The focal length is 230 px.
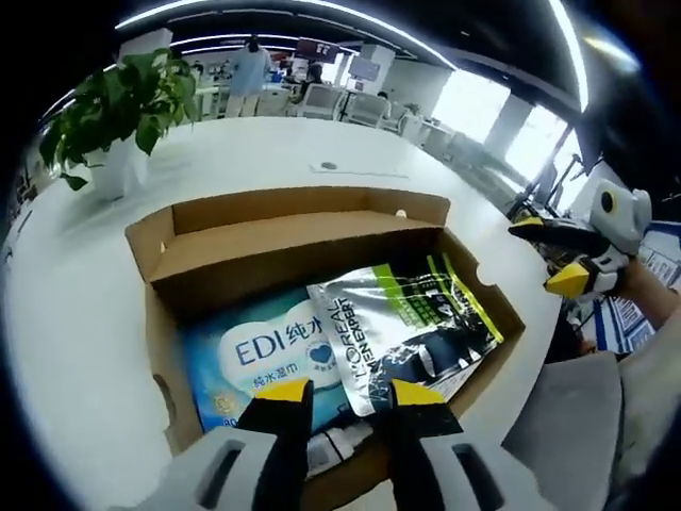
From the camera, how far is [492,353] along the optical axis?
18.6 cm

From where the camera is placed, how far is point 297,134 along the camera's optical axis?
608 millimetres

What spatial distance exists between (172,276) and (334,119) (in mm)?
2810

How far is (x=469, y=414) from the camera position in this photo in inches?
7.65

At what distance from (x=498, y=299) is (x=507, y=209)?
3.261ft

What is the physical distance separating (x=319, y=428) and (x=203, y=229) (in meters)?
0.25

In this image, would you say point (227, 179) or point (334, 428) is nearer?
point (334, 428)

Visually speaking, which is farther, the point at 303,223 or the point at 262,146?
the point at 262,146

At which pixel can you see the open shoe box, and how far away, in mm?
(265, 244), 163 mm

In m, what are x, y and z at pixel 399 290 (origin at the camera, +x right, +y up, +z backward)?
(0.044, -0.011, -0.197)

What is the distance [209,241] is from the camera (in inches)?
7.07

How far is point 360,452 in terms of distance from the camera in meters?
0.13

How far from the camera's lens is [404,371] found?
0.14 m

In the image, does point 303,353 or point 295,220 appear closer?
point 303,353

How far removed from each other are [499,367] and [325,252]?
174mm

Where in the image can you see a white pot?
(119, 170)

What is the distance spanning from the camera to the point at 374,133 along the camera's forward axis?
900mm

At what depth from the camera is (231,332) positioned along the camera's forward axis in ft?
0.50

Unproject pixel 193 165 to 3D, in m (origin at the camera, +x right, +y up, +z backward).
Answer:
(-0.345, 0.246, -0.355)

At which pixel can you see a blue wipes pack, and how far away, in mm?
(254, 357), 144 mm
